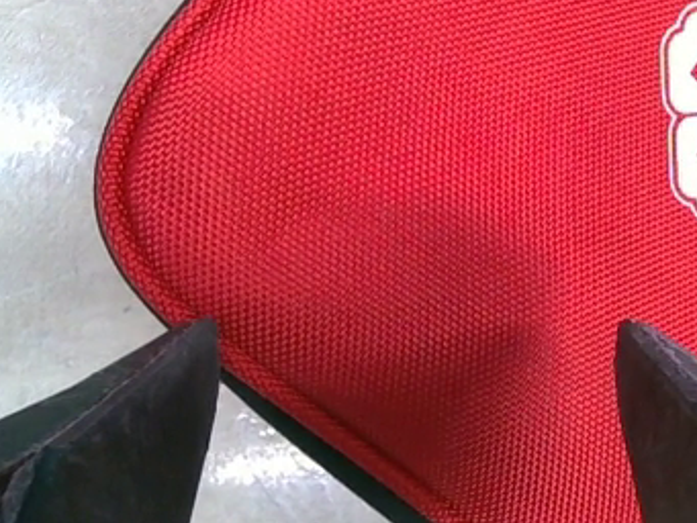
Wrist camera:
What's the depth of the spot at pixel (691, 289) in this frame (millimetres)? Approx. 185 millimetres.
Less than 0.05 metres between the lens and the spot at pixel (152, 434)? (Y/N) N.
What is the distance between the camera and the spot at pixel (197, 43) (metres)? Approx. 0.157 metres.
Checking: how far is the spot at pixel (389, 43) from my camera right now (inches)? Approx. 6.5 inches.
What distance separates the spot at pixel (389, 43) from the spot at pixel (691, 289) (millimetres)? Approx. 93 millimetres.
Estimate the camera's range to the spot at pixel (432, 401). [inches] Approx. 6.7 inches.
